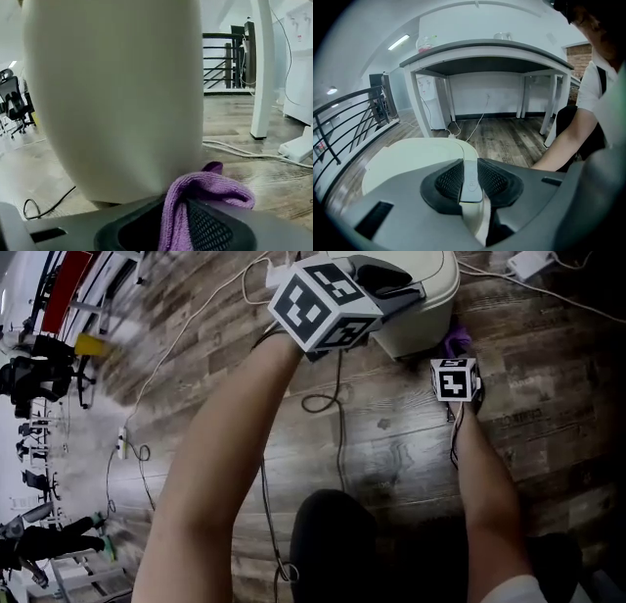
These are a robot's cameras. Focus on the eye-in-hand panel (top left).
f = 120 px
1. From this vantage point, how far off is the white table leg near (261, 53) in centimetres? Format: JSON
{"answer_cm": 28.8}
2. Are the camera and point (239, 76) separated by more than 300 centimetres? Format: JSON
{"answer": false}
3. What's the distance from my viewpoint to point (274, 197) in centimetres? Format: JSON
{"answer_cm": 14.9}
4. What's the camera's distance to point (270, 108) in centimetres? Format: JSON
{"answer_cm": 32.3}
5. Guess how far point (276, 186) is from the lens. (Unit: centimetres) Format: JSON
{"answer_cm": 16.9}
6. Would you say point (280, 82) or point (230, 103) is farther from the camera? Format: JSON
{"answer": "point (280, 82)"}
